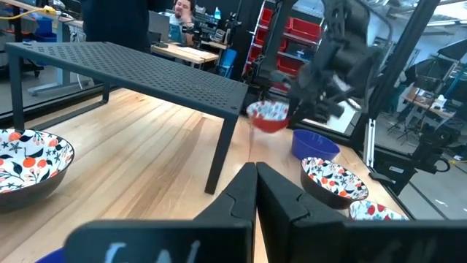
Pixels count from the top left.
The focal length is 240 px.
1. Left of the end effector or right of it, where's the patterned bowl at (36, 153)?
Left
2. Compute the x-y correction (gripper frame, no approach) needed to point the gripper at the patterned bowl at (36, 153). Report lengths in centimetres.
25.3 cm left and 6.4 cm down
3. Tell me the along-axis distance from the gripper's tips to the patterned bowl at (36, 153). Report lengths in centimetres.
16.2 cm
